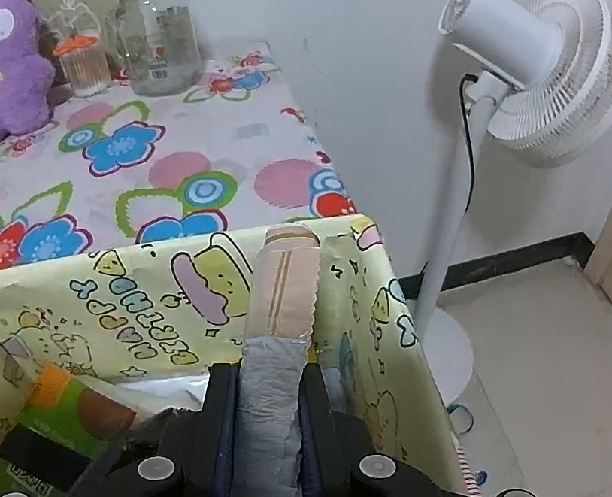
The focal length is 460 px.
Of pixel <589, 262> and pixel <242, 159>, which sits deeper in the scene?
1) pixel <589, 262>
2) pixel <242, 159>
1
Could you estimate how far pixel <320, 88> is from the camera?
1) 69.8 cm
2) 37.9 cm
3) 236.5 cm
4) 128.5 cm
1
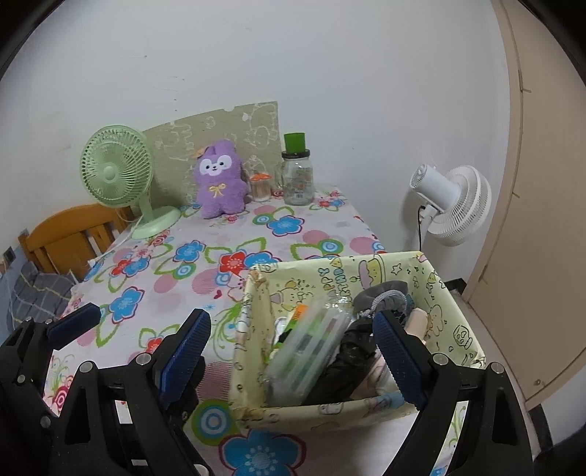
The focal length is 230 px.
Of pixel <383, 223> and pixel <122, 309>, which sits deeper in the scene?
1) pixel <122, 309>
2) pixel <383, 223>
2
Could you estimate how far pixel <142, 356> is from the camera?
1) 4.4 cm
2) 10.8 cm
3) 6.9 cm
3
